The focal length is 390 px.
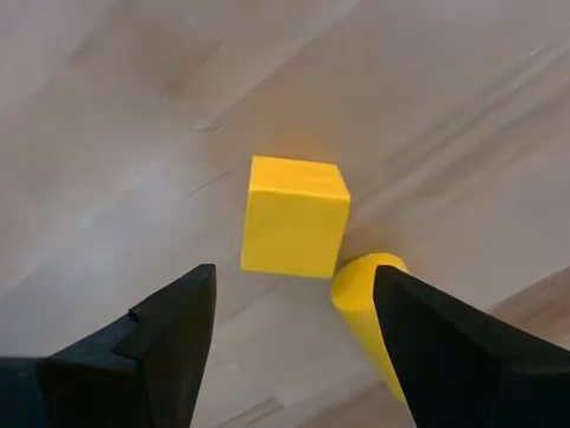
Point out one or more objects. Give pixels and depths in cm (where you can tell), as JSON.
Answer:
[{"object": "yellow cube", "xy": [295, 219], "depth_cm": 11.5}, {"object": "yellow cylinder", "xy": [365, 302]}]

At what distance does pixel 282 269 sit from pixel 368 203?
4.6cm

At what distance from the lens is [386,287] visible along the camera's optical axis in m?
0.100

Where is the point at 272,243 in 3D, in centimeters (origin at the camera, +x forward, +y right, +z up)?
(11.9, -0.4, -0.9)

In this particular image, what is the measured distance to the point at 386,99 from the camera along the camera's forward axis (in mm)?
130

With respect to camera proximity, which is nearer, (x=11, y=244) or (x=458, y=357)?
(x=458, y=357)

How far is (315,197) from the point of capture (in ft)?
0.368

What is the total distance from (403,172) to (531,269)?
74mm

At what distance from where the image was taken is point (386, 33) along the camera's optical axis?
121mm

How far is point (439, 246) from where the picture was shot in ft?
0.515

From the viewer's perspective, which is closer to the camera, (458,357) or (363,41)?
(458,357)

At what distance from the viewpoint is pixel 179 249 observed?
153 millimetres

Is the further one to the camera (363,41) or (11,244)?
(11,244)

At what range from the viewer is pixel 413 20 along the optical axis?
0.119m

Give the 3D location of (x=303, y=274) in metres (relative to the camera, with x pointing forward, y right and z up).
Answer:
(0.124, 0.006, -0.019)

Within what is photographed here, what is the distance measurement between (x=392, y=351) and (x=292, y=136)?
0.076m

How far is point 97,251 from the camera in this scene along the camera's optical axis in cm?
15.2
